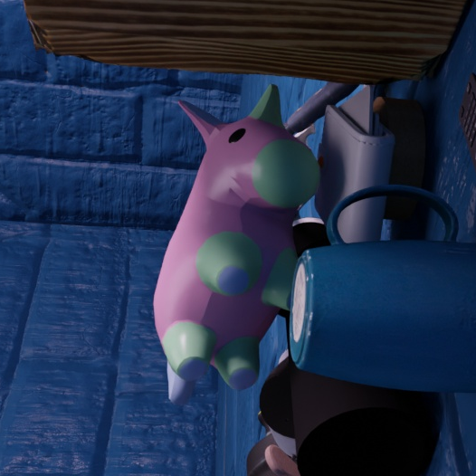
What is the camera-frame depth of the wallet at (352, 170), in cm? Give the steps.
Opposite edges: (365, 84), (345, 242)
Physical size parallel to the image plane ≈ 11.7 cm
Size in pixels = √((365 − 345)² + (242 − 84)²) = 159 px
Focal length ≈ 830 px
Depth = focal length × physical size / size in pixels = 830 × 11.7 / 159 = 61.1 cm
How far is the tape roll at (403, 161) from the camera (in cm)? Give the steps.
Opposite edges: (395, 98), (408, 219)
Physical size parallel to the image plane ≈ 9.4 cm
Size in pixels = √((408 − 395)² + (219 − 98)²) = 122 px
Depth = focal length × physical size / size in pixels = 830 × 9.4 / 122 = 64.0 cm
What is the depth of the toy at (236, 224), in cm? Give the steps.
Opposite edges: (270, 84), (231, 388)
Physical size parallel to the image plane ≈ 23.0 cm
Size in pixels = √((270 − 231)² + (388 − 84)²) = 306 px
Depth = focal length × physical size / size in pixels = 830 × 23.0 / 306 = 62.4 cm
